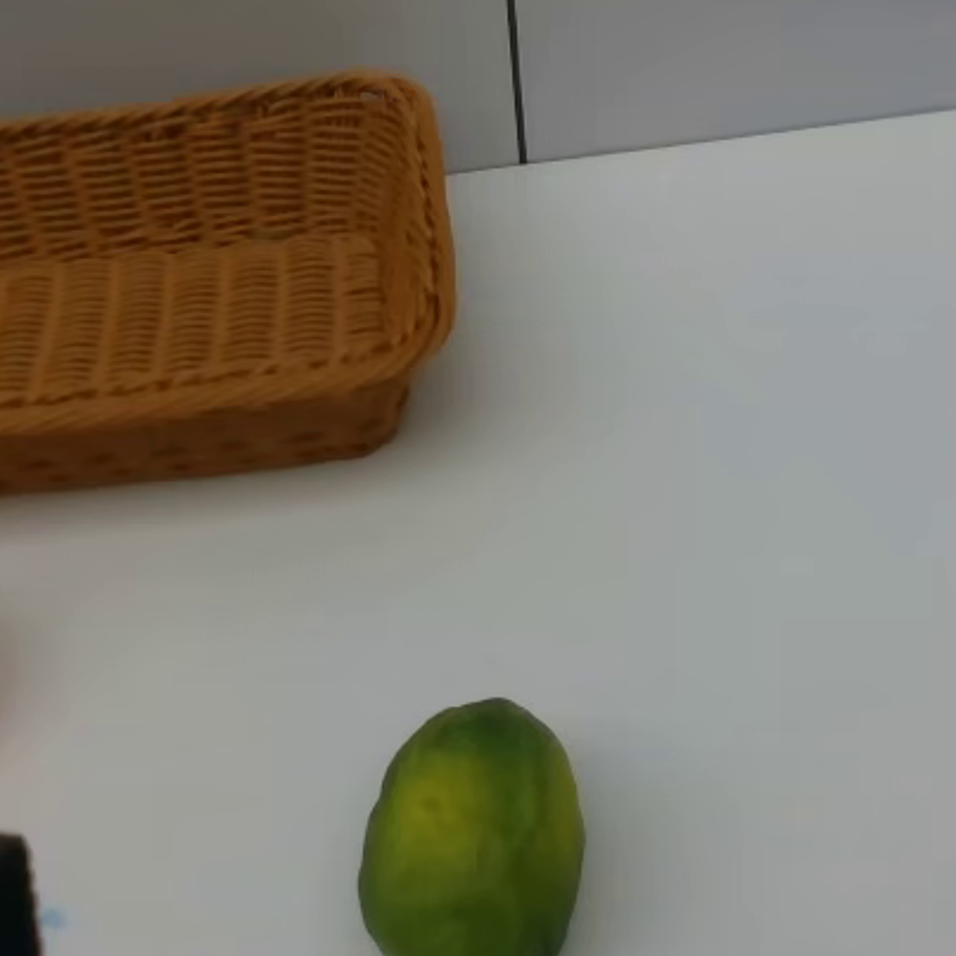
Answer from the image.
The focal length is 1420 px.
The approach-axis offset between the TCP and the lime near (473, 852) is 20.3cm.
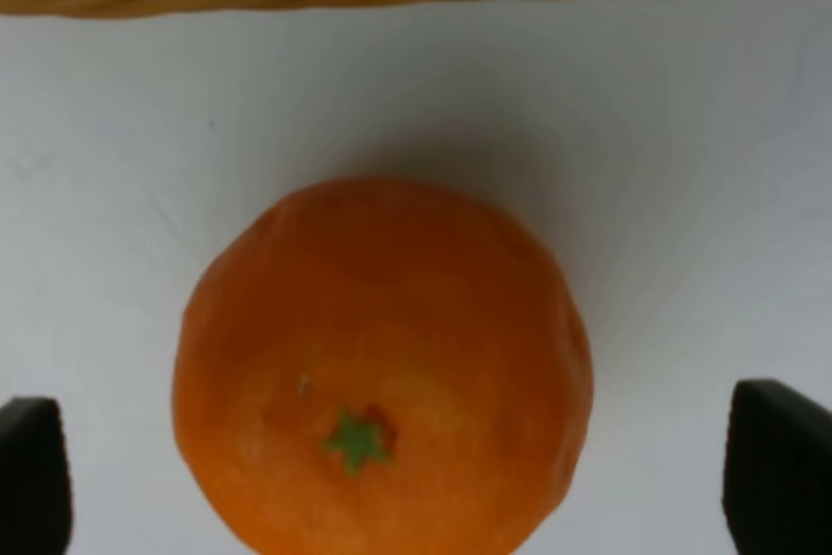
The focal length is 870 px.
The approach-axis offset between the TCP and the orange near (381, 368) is 1.8cm.
